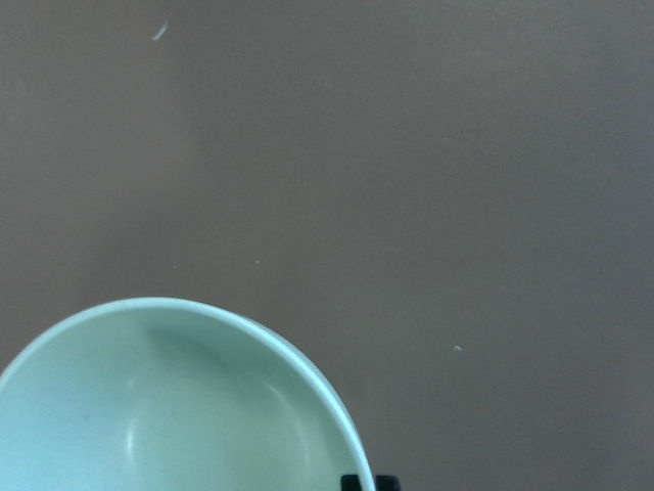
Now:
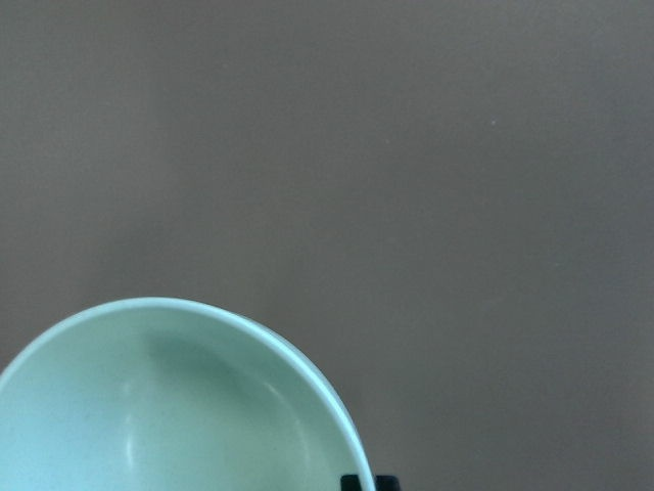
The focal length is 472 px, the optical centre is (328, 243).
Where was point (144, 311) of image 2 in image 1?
moved
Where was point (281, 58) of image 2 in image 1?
[94, 179]
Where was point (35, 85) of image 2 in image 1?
out of view
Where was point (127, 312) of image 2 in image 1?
moved
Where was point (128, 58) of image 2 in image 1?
out of view
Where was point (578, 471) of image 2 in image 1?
out of view
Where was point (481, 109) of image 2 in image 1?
[252, 248]
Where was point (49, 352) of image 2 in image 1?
moved
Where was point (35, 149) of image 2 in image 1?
out of view
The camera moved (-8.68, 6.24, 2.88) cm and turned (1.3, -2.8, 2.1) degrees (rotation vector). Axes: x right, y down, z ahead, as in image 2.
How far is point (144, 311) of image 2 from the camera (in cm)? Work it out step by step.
Same point in image 1: it moved, so can't triangulate
Depth by eye ≈ 17.4 cm
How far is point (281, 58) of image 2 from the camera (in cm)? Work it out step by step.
Same point in image 1: (94, 179)
Lens distortion: small
Without the rotation = (94, 179) rotated by (-1.3, 2.8, -2.1) degrees = (121, 199)
Disparity in x = 121 − 281 = -160 px
Pixels from centre = 121 − 328 = -207 px
Depth = (focal length × move right − pixels from centre × move ahead) / disparity = (472 × (-8.68) − (-207) × 2.88) / (-160) = (-4096.96 − (-596.16)) / (-160) = -3500.8 / (-160) = 21.9 cm
